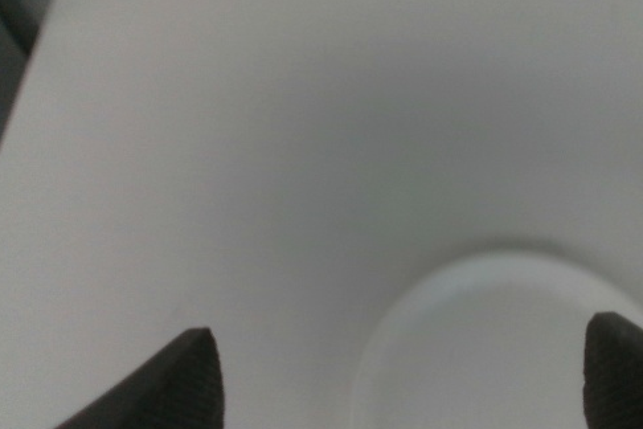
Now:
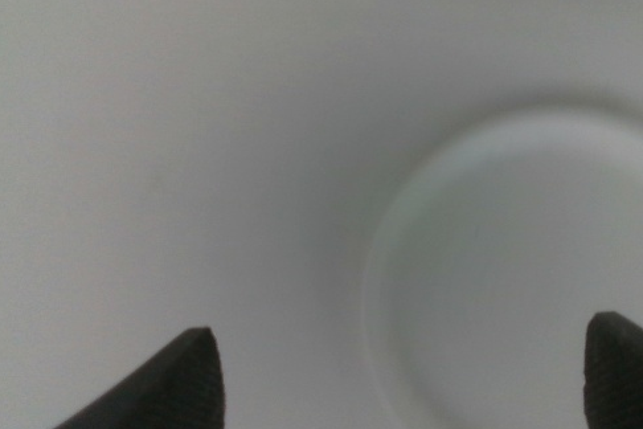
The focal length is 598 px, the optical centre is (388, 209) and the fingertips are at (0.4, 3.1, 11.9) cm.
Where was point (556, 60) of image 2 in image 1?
[510, 213]
